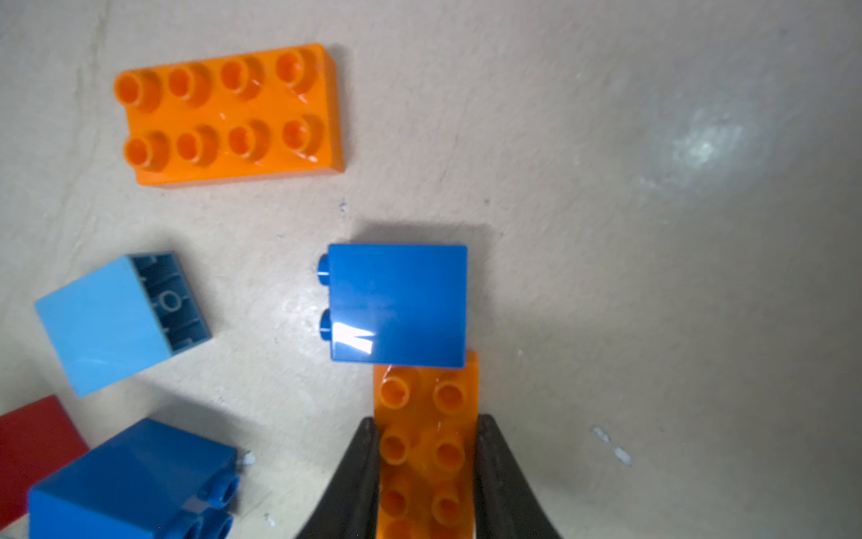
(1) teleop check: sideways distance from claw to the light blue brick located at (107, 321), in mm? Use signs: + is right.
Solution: -100
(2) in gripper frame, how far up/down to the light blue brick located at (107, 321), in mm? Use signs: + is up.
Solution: 32
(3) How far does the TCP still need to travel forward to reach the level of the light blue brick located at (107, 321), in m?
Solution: 0.014
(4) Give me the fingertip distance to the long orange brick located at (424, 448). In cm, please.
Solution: 0.7
